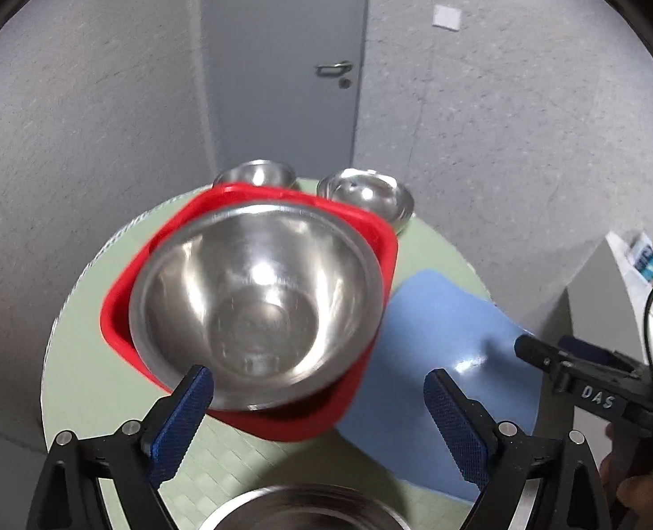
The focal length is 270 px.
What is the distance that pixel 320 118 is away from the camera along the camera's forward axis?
40.23 inches

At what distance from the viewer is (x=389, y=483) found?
6.98 inches

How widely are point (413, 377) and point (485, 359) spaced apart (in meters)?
0.09

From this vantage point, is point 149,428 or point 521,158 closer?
point 149,428

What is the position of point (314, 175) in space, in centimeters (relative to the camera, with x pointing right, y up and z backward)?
(-5.3, 41.8, -124.0)

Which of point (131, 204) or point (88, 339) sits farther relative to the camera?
point (131, 204)

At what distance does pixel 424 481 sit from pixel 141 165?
4.470ft

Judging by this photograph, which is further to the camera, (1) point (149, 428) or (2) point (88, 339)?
(2) point (88, 339)

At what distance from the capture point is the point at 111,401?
20.1 centimetres

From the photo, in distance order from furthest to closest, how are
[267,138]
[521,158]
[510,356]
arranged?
[267,138], [521,158], [510,356]

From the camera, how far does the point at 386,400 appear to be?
0.23m

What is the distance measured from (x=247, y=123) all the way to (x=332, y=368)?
1.32m

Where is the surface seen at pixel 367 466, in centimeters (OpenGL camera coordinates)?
(3.7, -17.1, -18.9)

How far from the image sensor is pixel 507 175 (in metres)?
0.78

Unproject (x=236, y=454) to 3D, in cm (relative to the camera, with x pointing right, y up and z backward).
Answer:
(-7.8, -16.4, -19.0)

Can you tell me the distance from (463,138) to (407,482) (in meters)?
0.95

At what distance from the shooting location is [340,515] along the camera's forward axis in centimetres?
15.6

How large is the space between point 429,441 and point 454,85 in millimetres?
927

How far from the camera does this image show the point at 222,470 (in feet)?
0.58

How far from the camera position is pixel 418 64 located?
68.0 centimetres

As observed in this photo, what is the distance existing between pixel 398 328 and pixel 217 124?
1409mm

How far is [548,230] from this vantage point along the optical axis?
796mm

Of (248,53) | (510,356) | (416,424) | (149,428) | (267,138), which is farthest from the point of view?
(267,138)
